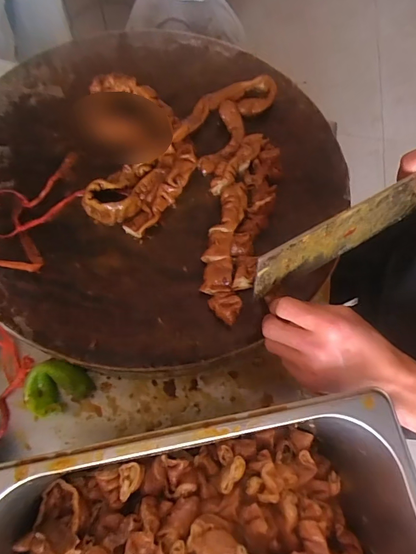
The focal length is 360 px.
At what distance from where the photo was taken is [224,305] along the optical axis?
0.356 meters

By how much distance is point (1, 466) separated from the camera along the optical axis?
25.2cm

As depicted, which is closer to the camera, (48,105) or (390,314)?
(390,314)

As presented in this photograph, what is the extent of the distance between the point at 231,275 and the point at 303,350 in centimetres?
10.7

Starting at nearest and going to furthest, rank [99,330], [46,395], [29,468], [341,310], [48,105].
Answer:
[29,468] < [341,310] < [99,330] < [46,395] < [48,105]

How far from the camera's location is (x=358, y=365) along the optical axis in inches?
11.88

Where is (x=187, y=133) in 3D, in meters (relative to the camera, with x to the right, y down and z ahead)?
(-0.025, -0.175, 0.440)

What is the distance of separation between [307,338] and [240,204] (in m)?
0.168

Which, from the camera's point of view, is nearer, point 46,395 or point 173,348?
point 173,348

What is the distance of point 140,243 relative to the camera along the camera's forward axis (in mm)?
390

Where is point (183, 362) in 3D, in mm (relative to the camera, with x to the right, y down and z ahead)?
(-24, 84, 356)

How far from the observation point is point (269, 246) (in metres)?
0.398

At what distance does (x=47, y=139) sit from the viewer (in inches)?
17.08

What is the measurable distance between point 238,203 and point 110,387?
25.3cm

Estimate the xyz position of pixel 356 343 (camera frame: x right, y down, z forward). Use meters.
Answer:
(0.122, 0.054, 0.297)

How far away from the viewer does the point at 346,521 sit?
0.336 m

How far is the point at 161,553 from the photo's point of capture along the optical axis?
0.296 m

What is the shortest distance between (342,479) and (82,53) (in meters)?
0.593

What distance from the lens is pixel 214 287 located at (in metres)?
0.364

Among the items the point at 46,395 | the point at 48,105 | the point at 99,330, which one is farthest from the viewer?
the point at 48,105

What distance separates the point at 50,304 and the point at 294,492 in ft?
0.985

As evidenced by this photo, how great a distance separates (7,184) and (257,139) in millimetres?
294

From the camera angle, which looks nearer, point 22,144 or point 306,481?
point 306,481
